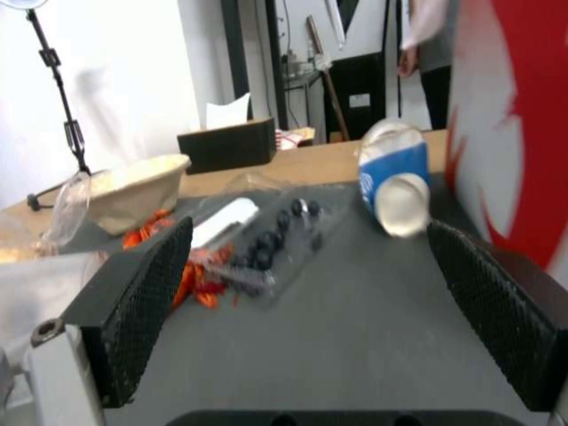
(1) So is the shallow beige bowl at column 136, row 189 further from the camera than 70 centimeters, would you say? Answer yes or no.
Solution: No
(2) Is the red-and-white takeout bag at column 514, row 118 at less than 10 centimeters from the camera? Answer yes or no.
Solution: No
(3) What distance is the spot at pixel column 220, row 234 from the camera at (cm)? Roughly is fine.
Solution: 41 centimeters
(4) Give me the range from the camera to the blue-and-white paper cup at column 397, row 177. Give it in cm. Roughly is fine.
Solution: 33 centimeters
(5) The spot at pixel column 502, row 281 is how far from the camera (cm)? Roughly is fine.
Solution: 8 centimeters
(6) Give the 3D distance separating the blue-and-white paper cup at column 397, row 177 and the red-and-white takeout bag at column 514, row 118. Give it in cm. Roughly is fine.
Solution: 12 centimeters
